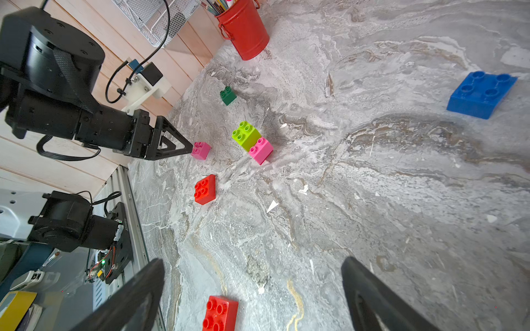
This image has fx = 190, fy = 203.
Operator: What's the minimum gripper opening that fits around the lime green brick at [245, 135]? Tell me briefly.
Robot: Roughly 36 millimeters.
Operator: What's the camera's distance to the pink brick at [262, 148]? Tell me briefly.
Robot: The pink brick at [262, 148] sits about 274 millimeters away.
Operator: Looking at this photo, what's the depth of the lime green brick at [245, 135]? Tell me briefly.
Robot: Around 276 millimeters.
Operator: What's the z-distance of the blue brick at [473, 93] from the camera? Tell me briefly.
Robot: 178 millimeters, roughly.
Operator: Find the distance between the lime green brick at [245, 135] and the blue brick at [473, 93]. Tell me briefly.
Robot: Approximately 246 millimeters.
